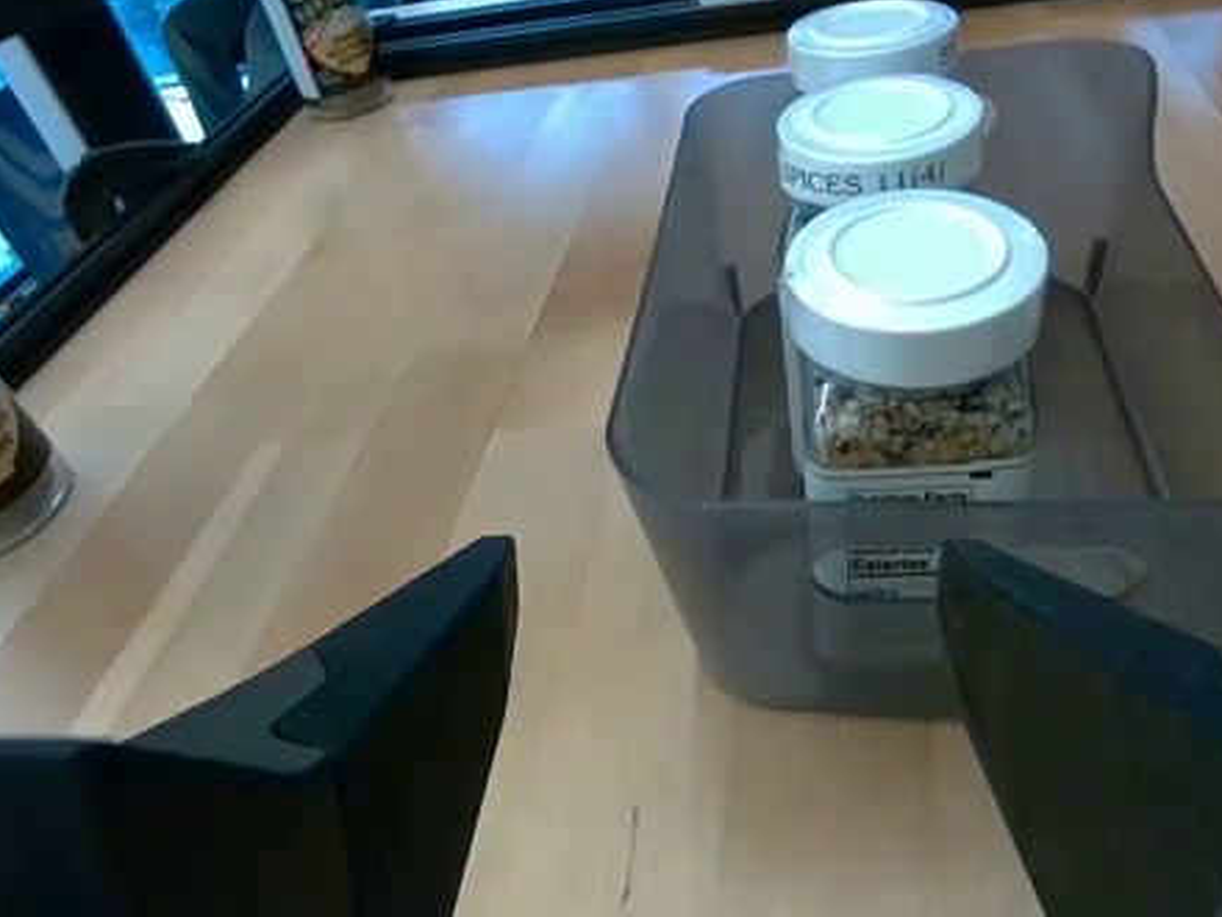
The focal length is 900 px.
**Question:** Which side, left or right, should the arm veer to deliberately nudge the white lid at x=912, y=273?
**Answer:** Right.

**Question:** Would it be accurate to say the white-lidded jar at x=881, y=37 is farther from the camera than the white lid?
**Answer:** Yes.

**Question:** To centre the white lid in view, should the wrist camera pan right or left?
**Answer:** Right.

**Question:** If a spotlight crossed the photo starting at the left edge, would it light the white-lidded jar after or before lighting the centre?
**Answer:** After.

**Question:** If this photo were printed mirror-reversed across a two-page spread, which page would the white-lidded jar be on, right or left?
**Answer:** Left.

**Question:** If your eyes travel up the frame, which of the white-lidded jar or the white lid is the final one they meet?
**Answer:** The white-lidded jar.

